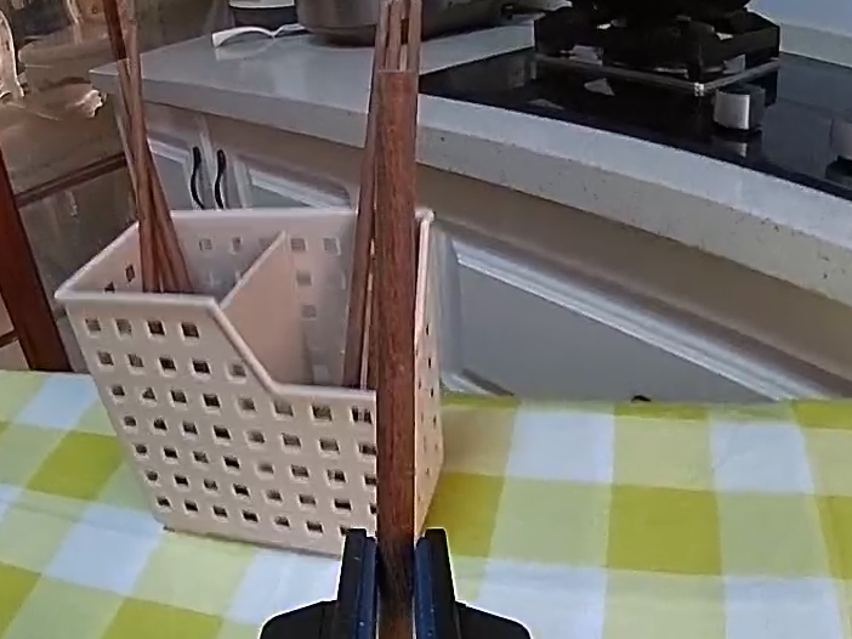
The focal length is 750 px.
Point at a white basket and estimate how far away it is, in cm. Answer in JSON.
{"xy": [229, 411], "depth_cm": 30.9}
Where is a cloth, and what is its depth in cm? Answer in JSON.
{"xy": [816, 576], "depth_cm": 30.8}
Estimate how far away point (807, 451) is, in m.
0.375
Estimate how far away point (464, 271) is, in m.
0.715
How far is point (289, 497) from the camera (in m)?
0.334
